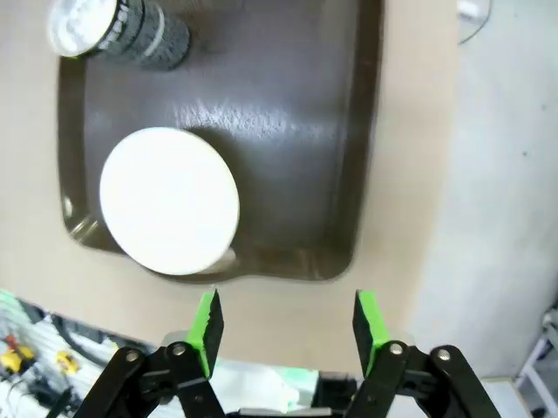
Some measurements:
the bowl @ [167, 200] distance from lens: 21.5 centimetres
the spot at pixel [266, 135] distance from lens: 24.7 centimetres
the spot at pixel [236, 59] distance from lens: 23.0 centimetres
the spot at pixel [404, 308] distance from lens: 28.9 centimetres
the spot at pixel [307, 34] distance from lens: 21.8 centimetres
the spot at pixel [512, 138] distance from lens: 102.7 centimetres
